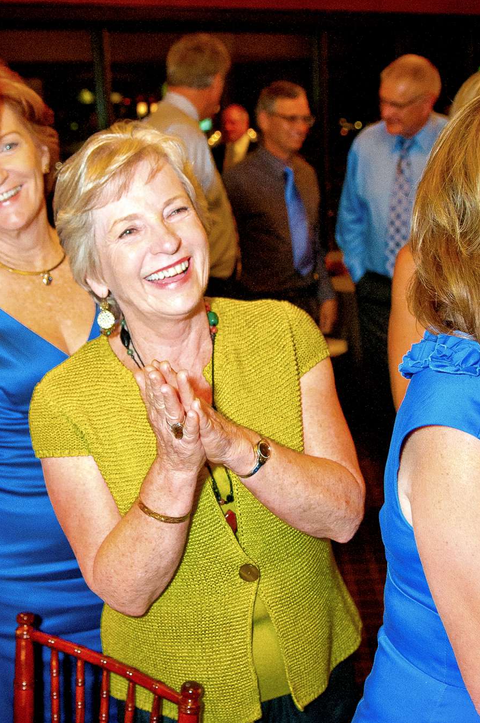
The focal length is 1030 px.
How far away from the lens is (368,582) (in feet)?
14.2

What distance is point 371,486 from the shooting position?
5.36 m

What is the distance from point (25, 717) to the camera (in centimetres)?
173

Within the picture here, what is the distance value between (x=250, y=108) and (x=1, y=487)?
17.1ft

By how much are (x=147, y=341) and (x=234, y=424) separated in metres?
0.28

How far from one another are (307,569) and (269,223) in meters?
4.06

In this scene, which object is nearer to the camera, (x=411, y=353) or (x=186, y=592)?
(x=411, y=353)

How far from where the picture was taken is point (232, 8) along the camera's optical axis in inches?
256

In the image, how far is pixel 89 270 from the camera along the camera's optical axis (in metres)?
1.80

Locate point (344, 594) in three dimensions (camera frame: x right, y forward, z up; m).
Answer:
(0.19, 1.89, -0.43)

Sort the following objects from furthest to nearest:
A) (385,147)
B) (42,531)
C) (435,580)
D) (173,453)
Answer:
(385,147) → (42,531) → (173,453) → (435,580)

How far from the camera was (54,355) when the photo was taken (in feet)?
7.38

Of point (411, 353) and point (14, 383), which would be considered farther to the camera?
point (14, 383)

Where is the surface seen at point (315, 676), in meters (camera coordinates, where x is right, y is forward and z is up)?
(0.13, 1.73, -0.53)

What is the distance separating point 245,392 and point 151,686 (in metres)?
0.53

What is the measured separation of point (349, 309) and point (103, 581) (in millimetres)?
5305

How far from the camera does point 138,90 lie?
626 centimetres

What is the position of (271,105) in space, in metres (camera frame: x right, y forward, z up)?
(0.16, 5.56, 1.35)

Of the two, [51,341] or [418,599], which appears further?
[51,341]

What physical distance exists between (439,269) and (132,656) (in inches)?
33.4

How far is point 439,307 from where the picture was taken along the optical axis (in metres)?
1.46

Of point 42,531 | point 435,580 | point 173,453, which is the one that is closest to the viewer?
point 435,580

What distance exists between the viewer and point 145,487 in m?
1.57
